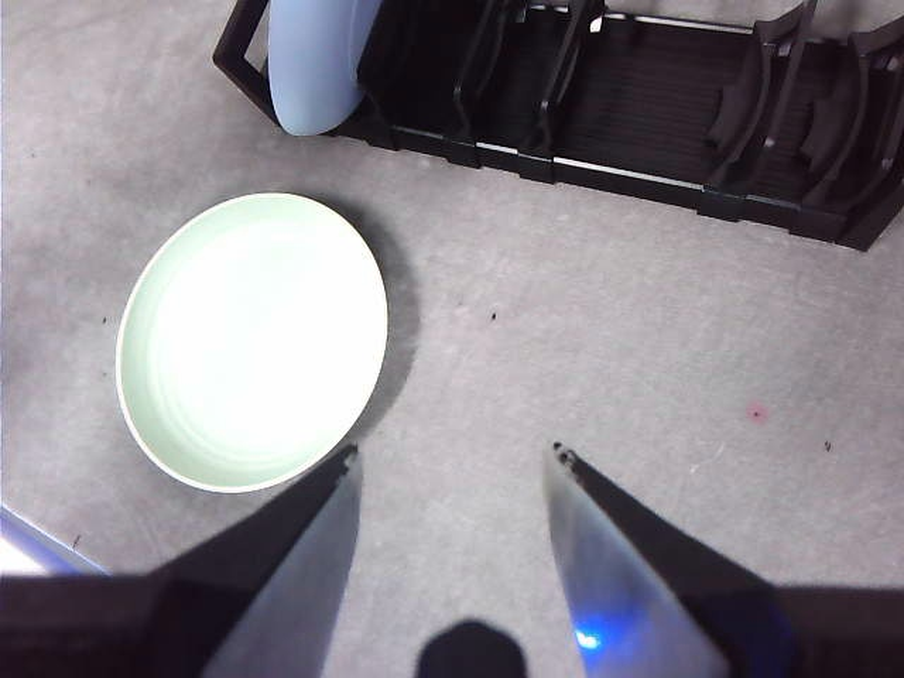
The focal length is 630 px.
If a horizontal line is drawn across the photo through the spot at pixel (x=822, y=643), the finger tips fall above it.
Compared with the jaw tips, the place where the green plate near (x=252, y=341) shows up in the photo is higher.
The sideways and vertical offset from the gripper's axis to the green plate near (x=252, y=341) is 14.6 cm to the left and 9.1 cm down.
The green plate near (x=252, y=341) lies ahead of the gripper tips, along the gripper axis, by 29.8 cm.
